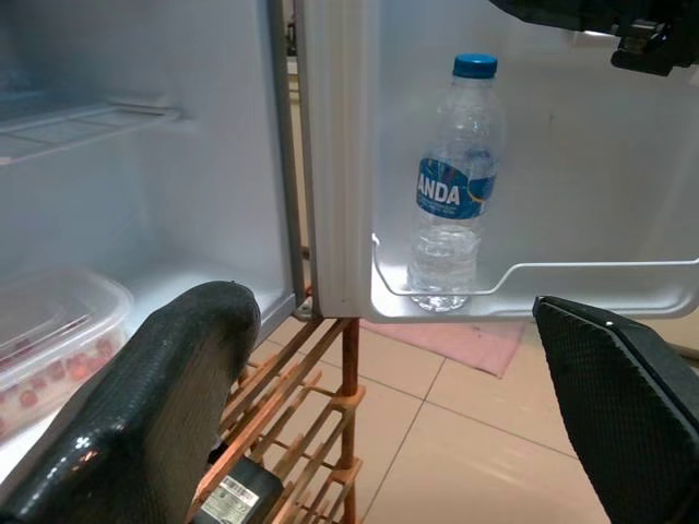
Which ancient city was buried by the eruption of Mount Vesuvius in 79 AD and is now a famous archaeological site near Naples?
The city was Pompeii.
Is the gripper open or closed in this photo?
The gripper is open, with a wide gap between its two fingers.
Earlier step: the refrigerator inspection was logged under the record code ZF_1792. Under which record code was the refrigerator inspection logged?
ZF_1792
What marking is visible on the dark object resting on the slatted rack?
It bears a pale label printed with a barcode.
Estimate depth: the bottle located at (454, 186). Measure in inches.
13.6 inches.
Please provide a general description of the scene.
The photo shows the inside of an open refrigerator, seen from between two dark gripper fingers. Items are stored both in the door and in the main compartment, including a clear container holding small red pieces. Below the refrigerator, a brown slatted rack stands on a tiled floor.
